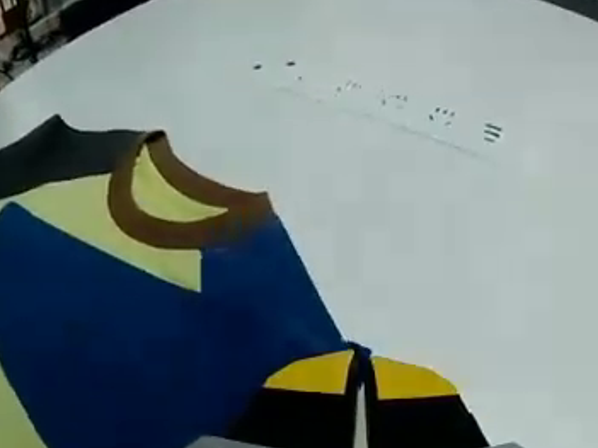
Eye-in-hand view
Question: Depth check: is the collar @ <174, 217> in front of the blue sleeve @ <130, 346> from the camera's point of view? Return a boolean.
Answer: false

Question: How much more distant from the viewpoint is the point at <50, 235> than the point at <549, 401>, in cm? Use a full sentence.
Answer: The difference in camera distance, the point at <50, 235> minus the point at <549, 401>, is 8.7 cm.

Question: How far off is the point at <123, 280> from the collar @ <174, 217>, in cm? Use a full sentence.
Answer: The point at <123, 280> lies at a distance from the collar @ <174, 217> of about 5.1 cm.

